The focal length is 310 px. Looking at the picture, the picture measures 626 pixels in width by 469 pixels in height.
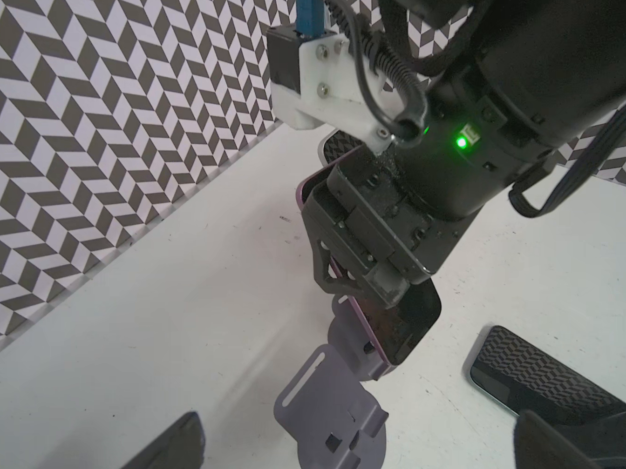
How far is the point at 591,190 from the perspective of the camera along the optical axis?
0.41 meters

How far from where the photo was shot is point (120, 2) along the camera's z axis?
0.41 metres

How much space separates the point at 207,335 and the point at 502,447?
320 mm

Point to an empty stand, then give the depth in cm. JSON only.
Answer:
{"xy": [330, 418], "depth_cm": 22.6}

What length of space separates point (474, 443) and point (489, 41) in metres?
0.30

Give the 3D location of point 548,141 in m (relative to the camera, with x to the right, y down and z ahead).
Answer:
(0.087, -0.032, 0.107)

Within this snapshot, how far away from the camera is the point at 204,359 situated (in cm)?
35.8

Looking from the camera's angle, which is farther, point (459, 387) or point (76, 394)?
point (76, 394)

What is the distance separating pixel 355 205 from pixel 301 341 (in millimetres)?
242

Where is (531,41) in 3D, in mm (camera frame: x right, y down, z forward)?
(68, -56, 91)

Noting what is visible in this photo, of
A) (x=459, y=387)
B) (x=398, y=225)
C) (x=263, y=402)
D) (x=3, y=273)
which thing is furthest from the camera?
(x=3, y=273)

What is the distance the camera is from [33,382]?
14.85 inches

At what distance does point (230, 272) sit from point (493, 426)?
1.102 feet

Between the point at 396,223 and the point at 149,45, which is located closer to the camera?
the point at 396,223

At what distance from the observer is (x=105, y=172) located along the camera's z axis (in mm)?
460

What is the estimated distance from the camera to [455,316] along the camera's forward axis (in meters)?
0.34

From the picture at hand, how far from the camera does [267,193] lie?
20.07 inches

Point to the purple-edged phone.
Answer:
[407,326]

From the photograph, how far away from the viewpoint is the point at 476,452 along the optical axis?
0.843ft
